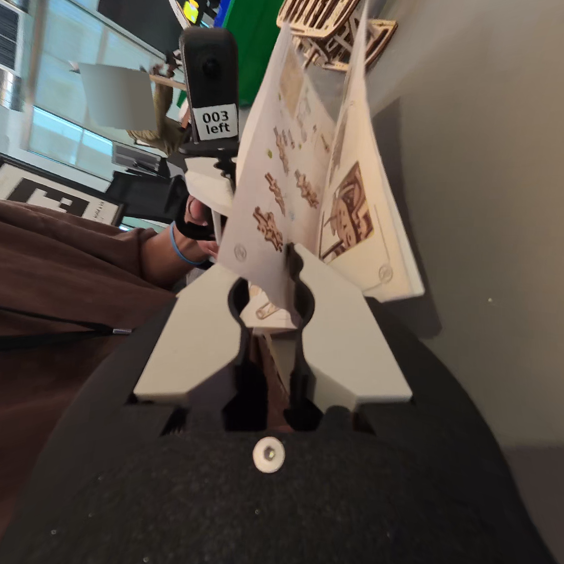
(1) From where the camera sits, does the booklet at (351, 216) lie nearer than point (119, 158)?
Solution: yes
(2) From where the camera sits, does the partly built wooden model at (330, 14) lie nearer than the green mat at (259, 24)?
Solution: yes
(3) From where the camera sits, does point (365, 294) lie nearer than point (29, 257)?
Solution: yes
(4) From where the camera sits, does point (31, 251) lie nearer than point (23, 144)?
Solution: yes
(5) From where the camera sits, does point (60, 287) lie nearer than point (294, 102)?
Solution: no
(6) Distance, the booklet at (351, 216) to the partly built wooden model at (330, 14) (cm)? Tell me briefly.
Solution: 19.0 cm or so.
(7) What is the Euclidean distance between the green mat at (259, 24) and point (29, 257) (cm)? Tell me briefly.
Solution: Approximately 55.0 cm.
